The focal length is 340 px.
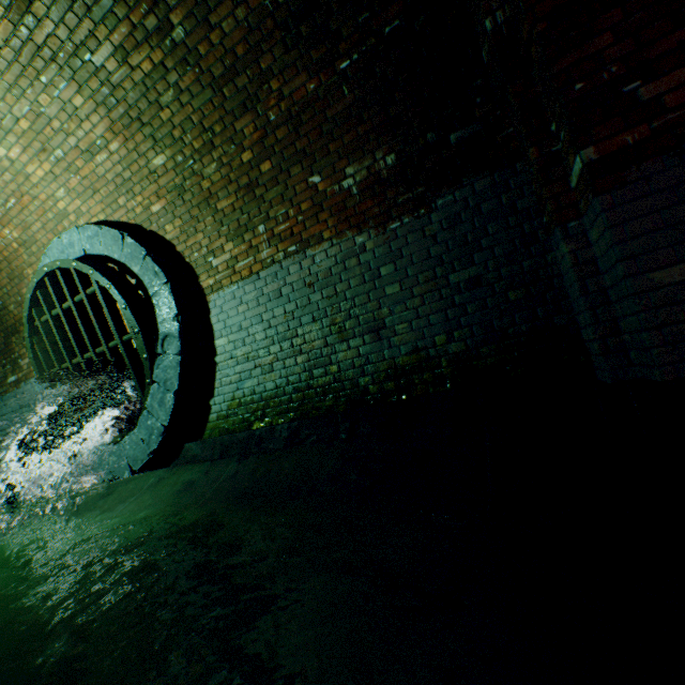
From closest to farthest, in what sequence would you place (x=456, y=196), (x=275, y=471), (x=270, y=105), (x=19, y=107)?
(x=456, y=196) → (x=275, y=471) → (x=270, y=105) → (x=19, y=107)

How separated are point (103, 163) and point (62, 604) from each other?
440 centimetres

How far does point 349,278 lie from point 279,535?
218cm

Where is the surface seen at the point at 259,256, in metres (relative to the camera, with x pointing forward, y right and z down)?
(3.74, -0.91, -0.94)

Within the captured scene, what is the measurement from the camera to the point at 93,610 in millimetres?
1969

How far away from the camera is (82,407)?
5.03m

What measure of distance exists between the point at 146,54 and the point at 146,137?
78cm

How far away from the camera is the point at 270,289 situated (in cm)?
369

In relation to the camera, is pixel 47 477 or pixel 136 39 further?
pixel 47 477

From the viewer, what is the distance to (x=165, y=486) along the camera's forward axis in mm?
3740

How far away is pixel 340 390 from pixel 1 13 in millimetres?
4532

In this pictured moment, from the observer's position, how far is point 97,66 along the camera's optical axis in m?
3.39

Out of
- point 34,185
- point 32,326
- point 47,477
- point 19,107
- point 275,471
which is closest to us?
point 275,471

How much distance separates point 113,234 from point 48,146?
117 cm

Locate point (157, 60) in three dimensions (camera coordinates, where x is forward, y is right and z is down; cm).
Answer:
(331, -178, -273)

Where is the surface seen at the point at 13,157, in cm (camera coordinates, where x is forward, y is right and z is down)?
(418, -402, -225)

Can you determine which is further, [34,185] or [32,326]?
[32,326]

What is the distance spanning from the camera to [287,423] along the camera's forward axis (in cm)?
345

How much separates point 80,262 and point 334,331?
3302 millimetres

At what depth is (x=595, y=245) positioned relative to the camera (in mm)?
2055

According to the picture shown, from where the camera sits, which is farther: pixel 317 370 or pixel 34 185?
pixel 34 185

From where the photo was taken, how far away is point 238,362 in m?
3.90

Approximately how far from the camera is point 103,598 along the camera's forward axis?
2092mm
